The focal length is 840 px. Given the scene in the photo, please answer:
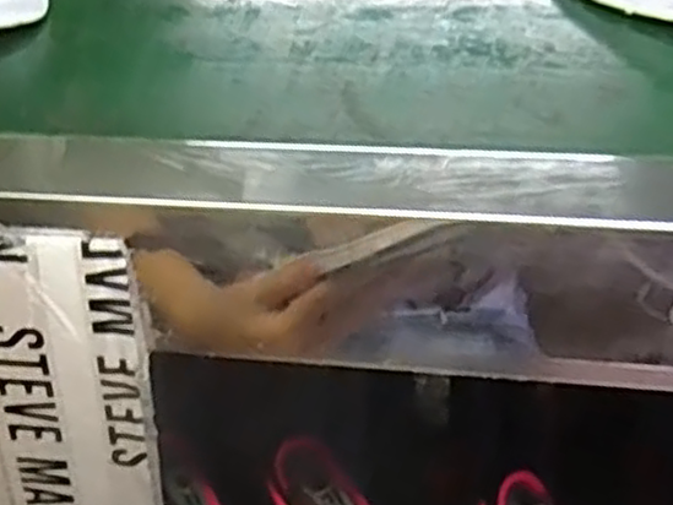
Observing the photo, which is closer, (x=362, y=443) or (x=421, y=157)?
(x=421, y=157)

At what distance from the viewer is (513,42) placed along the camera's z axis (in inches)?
16.82

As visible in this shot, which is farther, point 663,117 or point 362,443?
point 362,443

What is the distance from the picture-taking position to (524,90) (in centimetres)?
39.6

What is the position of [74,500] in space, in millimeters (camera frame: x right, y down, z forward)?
(-132, 125, 405)

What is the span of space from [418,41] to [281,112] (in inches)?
3.52

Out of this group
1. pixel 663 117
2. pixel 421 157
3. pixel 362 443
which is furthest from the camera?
pixel 362 443

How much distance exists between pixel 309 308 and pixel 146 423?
155mm

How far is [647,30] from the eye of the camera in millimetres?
438

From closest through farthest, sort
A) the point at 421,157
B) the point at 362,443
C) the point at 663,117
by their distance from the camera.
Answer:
the point at 421,157, the point at 663,117, the point at 362,443

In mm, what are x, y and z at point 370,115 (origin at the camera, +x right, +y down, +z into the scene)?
(14, -61, 381)

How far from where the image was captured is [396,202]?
0.318 m

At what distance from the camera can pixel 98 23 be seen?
45.5 centimetres

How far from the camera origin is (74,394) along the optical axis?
365mm

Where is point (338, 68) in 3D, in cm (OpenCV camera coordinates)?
(0.0, -8.9, 41.1)

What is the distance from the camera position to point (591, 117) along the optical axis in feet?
1.249

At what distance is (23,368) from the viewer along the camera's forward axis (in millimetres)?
358

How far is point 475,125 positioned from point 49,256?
7.43 inches

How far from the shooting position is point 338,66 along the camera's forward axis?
41.2 cm

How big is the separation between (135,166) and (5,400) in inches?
5.01

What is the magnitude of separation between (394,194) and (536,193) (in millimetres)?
52

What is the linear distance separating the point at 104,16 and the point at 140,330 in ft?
0.677
